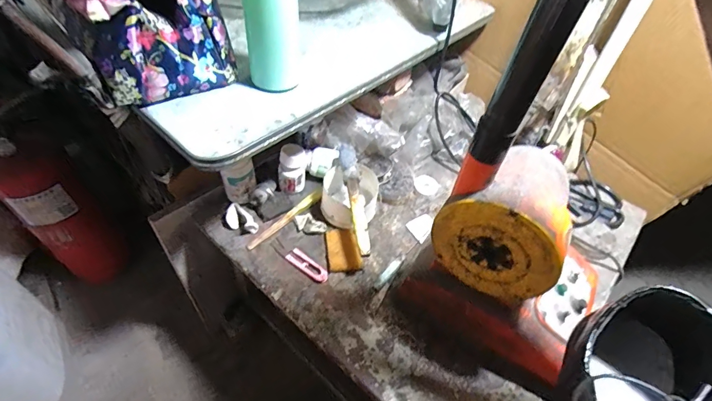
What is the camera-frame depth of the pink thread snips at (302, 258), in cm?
55.6
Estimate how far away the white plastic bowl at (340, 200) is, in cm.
60.9
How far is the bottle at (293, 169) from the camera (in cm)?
62.1
